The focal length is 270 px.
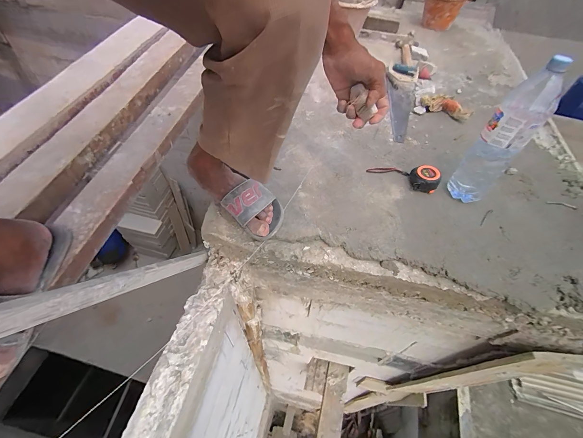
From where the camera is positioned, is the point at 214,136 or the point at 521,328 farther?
the point at 521,328

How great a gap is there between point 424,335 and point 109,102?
48.83 inches

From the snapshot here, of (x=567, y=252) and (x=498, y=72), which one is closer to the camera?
(x=567, y=252)

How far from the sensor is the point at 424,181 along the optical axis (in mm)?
696

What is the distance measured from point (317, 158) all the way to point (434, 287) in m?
0.456

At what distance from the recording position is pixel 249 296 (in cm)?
75.9

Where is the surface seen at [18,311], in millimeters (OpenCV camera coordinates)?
(-286, 97, 287)

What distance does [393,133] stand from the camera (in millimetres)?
893

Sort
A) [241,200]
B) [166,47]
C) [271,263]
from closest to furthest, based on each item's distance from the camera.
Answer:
[241,200]
[271,263]
[166,47]

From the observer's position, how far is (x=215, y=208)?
66.2 centimetres

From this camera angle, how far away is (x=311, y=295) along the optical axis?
793 mm

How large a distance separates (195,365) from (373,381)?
1392 mm

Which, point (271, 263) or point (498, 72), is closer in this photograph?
point (271, 263)

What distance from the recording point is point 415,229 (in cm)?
64.8

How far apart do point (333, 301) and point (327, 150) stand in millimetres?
457

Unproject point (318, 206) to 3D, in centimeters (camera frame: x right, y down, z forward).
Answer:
(6.7, -3.0, 67.6)

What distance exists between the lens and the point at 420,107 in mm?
967

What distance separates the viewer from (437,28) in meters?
1.449

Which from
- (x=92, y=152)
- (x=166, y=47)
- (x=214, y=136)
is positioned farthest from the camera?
(x=166, y=47)

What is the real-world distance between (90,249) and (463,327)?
96.4 cm

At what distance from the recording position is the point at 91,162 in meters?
0.734

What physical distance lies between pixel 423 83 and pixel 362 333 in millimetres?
1017

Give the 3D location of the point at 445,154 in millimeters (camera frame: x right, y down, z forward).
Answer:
(476, -198, 837)
